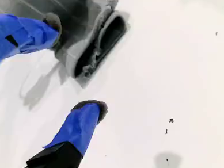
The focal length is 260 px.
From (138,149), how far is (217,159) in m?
0.06

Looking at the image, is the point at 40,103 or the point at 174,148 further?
the point at 40,103

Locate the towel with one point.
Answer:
(66,2)

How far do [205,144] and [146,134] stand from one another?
1.81 inches

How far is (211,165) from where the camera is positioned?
0.14 metres

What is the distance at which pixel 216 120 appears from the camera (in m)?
0.14

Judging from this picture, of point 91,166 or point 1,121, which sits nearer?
point 91,166

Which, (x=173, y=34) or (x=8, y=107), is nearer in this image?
(x=173, y=34)

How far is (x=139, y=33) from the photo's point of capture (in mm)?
233

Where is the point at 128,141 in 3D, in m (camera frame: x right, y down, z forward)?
(0.012, 0.042, 0.189)

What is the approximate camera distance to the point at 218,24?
0.17 meters

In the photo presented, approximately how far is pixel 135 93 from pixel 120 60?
1.85 inches

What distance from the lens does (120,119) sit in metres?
0.20

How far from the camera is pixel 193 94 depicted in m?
0.16

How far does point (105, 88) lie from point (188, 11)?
0.10m

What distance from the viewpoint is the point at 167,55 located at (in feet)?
0.63

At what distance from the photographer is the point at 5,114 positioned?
40.7 cm

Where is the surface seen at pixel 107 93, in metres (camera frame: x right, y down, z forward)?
(-0.004, 0.009, 0.234)
